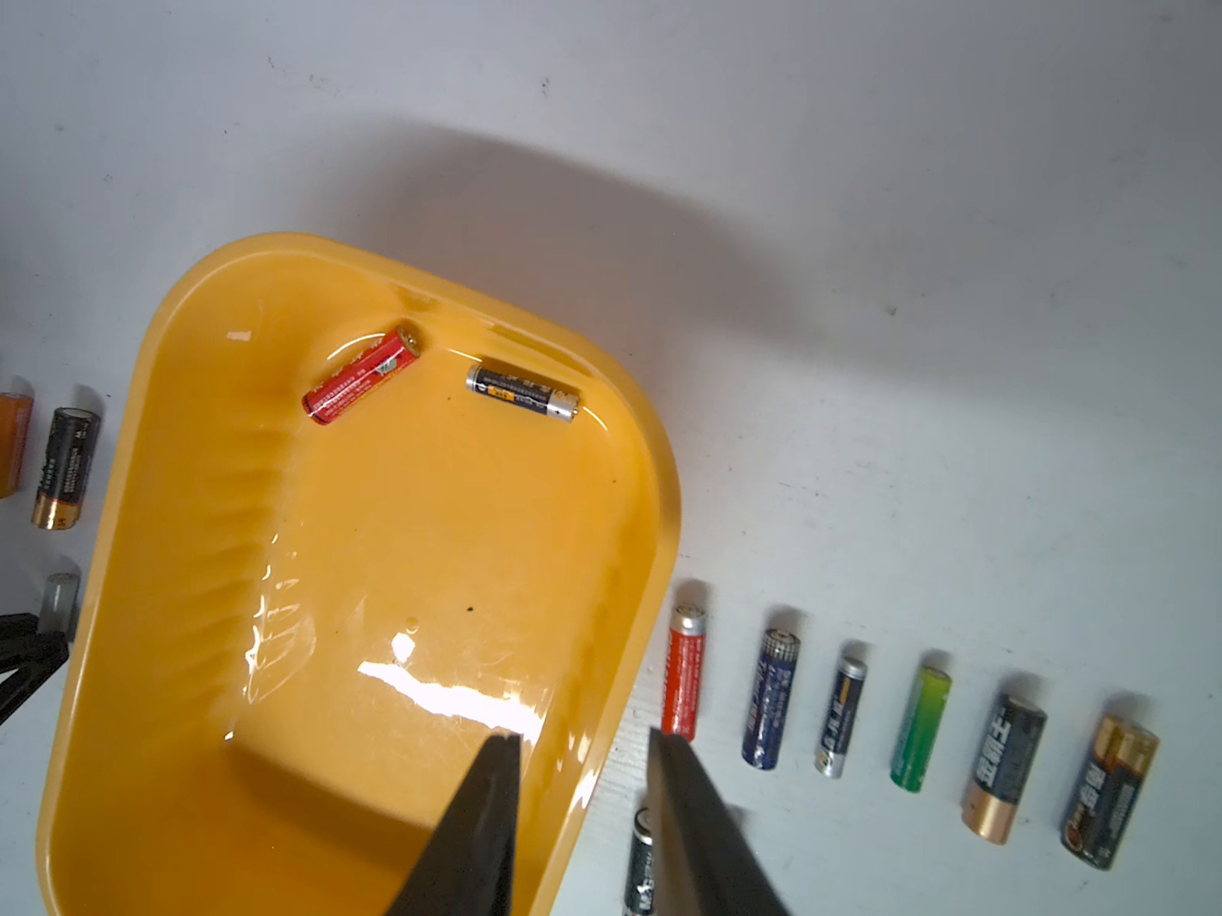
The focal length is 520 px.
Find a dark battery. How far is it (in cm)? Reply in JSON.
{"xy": [1124, 747], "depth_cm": 18.2}
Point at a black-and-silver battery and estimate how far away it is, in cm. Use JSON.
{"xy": [558, 403], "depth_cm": 19.2}
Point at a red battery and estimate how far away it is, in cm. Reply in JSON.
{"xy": [392, 355], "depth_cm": 19.5}
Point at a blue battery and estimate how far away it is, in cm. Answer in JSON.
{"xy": [781, 647], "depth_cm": 19.1}
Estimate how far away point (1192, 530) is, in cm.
18.3
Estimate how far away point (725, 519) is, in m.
0.201
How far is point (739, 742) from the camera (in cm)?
20.8
